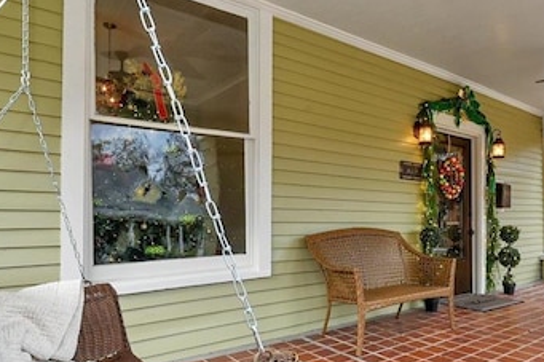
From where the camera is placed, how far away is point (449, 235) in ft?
15.7

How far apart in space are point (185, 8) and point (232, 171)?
4.16ft

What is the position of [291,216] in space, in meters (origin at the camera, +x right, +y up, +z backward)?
(0.20, -0.32, -3.60)

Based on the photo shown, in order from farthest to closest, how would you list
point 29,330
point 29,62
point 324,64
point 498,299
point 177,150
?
point 498,299
point 324,64
point 177,150
point 29,62
point 29,330

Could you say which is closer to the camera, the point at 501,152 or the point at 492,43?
the point at 492,43

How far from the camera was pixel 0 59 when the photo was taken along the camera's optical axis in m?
2.68

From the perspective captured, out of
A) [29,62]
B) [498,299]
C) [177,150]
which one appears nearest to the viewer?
[29,62]

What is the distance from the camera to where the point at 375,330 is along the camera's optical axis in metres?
3.59

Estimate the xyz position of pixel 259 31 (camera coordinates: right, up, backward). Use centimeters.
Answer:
(-7, 124, -356)

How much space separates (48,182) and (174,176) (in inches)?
31.5

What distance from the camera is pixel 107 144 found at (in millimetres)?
3026

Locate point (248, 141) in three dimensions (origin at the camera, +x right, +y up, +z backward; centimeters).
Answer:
(-16, 32, -350)

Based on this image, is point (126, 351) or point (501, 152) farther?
point (501, 152)

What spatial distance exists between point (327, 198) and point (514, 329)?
7.06 feet

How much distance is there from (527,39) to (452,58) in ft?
2.65

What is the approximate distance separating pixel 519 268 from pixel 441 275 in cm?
291

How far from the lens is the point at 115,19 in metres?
3.10

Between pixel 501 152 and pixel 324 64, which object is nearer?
pixel 324 64

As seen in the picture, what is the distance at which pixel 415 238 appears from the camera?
4428 mm

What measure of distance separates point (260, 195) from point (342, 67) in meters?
1.57

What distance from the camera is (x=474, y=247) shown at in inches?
199

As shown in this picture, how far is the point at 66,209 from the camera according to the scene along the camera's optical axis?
8.88 feet

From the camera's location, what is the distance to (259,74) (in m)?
3.52
